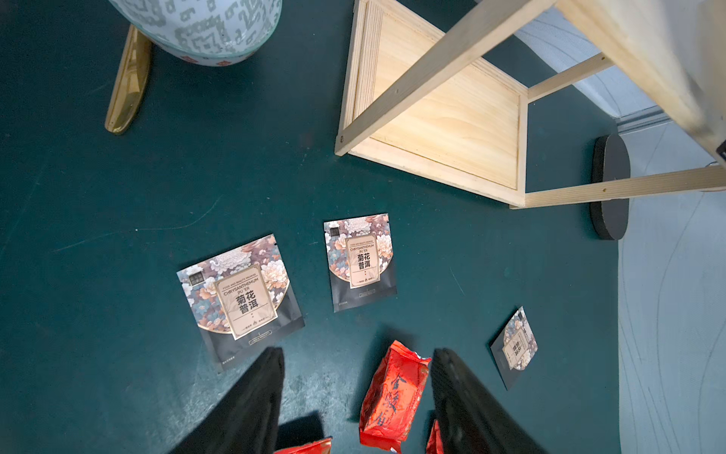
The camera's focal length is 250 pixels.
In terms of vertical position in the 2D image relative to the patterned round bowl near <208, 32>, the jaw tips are further down.
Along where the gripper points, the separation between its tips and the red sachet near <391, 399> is 89mm.
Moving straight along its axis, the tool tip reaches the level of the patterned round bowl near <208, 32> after 134mm.
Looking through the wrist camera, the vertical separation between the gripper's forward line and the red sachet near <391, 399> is 178mm down.
